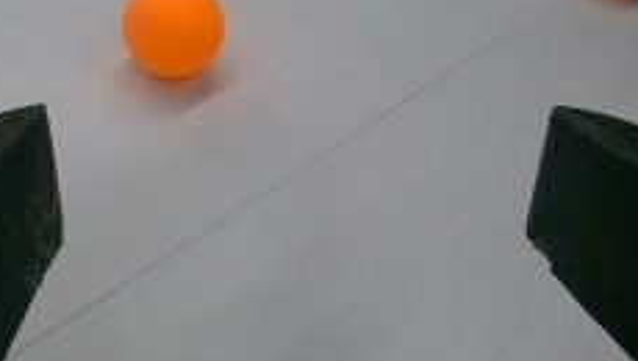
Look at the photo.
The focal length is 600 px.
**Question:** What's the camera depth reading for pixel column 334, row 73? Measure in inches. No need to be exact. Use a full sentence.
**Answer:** The distance between the lens and pixel column 334, row 73 is 10 in.

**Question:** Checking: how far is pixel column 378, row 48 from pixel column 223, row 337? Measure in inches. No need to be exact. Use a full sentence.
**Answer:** The segment joining pixel column 378, row 48 and pixel column 223, row 337 has a length of 6 in.

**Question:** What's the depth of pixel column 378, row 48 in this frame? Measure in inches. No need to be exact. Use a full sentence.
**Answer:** The camera is separated from pixel column 378, row 48 by 11 in.

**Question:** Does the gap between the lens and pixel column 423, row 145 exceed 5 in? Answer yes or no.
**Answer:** Yes.

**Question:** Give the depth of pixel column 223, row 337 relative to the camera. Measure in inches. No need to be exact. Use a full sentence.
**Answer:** Measured from the camera, pixel column 223, row 337 is 7 in away.

